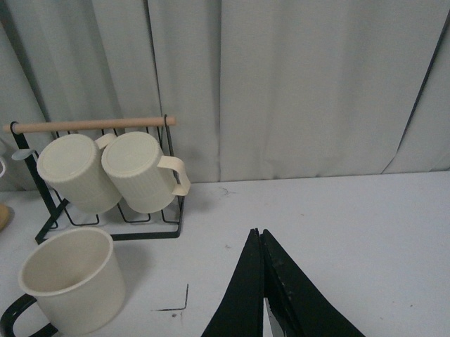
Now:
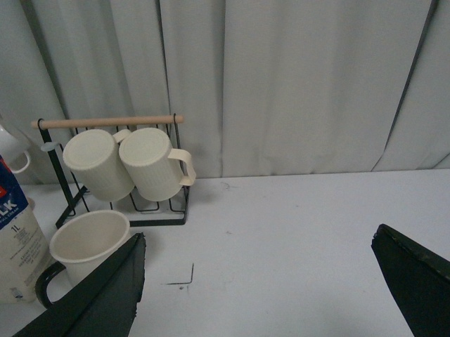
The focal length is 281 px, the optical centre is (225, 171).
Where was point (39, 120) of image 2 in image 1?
[12, 123]
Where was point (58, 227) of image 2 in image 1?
[37, 242]
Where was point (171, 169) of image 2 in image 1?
[162, 178]
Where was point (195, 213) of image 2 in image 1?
[191, 223]
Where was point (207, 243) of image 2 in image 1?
[203, 259]
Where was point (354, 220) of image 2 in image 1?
[366, 231]
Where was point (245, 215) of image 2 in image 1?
[245, 225]
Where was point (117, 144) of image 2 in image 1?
[100, 151]
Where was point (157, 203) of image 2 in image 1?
[148, 214]
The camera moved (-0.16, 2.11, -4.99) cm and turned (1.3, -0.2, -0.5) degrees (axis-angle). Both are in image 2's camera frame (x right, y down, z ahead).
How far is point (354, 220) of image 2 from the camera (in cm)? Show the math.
Same point in image 1: (366, 231)
Lens distortion: small
With the camera's turn undone = (366, 231) rotated by (-1.3, 0.2, 0.5) degrees = (367, 239)
Shift in y = 239 - 220 = 19 px
Pixels from centre = 239 - 171 = 68 px
Depth = (focal length · move down - pixels from centre · move ahead) / shift = (281 · 2.11 - 68 · (-4.99)) / 19 = (592.91 - (-339.32)) / 19 = 932.23 / 19 = 49.1 cm
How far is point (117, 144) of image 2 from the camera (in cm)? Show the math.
Same point in image 1: (100, 151)
Lens distortion: small
With the camera's turn undone = (100, 151) rotated by (-1.3, 0.2, 0.5) degrees = (101, 156)
Shift in x = 101 - 117 = -16 px
Pixels from centre = 101 - 225 = -124 px
Depth = (focal length · move right - pixels from centre · move ahead) / shift = (281 · (-0.16) - (-124) · (-4.99)) / (-16) = (-44.96 - 618.76) / (-16) = -663.72 / (-16) = 41.5 cm
